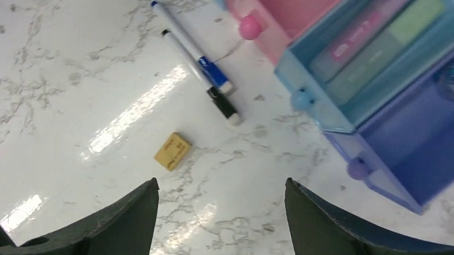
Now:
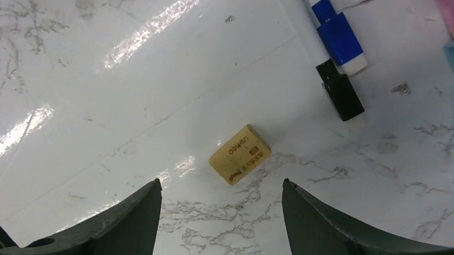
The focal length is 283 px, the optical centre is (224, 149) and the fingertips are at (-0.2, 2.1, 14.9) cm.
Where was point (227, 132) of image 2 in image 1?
[163, 139]
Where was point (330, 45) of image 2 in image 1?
[211, 78]
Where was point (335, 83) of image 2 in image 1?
[218, 98]
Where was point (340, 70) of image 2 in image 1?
[219, 91]
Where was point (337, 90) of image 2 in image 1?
[220, 102]
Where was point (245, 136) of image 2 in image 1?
[172, 138]
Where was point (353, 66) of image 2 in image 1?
[224, 88]
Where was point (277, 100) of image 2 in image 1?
[190, 115]
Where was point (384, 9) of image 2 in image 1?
[237, 58]
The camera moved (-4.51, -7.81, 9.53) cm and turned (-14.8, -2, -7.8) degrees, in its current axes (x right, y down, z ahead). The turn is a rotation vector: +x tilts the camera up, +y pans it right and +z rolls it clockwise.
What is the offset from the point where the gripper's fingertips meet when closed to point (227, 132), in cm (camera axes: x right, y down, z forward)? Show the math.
In image 1: (163, 139)
Lens distortion: small
Without the rotation = (163, 139) rotated by (14.8, 2, 7.8) degrees = (178, 56)
Disparity in y = 56 − 132 = -76 px
Pixels from centre = 56 − 149 = -93 px
Depth = (focal length × move down − pixels from centre × move ahead) / disparity = (283 × (-7.81) − (-93) × 9.53) / (-76) = (-2210.23 − (-886.29)) / (-76) = -1323.94 / (-76) = 17.4 cm
Right of the camera = (x − centre x) × depth / focal length = (227 − 224) × 17.4 / 283 = 0.2 cm
Down from the camera = (y − centre y) × depth / focal length = (132 − 149) × 17.4 / 283 = -1.0 cm
From the fingertips = (right, down, depth) − fingertips = (0.2, -1.0, 17.4) − (-0.2, 2.1, 14.9) = (0.4, -3.1, 2.5) cm
Would closing now pinch that exact spot? no
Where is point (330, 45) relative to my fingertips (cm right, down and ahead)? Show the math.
In image 1: (211, 78)
Lens distortion: small
Without the rotation = (211, 78) rotated by (14.8, 2, 7.8) degrees = (236, -7)
Disparity in x = 236 − 330 = -94 px
Pixels from centre = 236 − 224 = 12 px
Depth = (focal length × move right − pixels from centre × move ahead) / disparity = (283 × (-4.51) − 12 × 9.53) / (-94) = (-1276.33 − 114.36) / (-94) = -1390.69 / (-94) = 14.8 cm
Right of the camera = (x − centre x) × depth / focal length = (330 − 224) × 14.8 / 283 = 5.5 cm
Down from the camera = (y − centre y) × depth / focal length = (45 − 149) × 14.8 / 283 = -5.4 cm
From the fingertips = (right, down, depth) − fingertips = (5.5, -5.4, 14.8) − (-0.2, 2.1, 14.9) = (5.7, -7.5, -0.1) cm
Would closing now pinch that exact spot? no
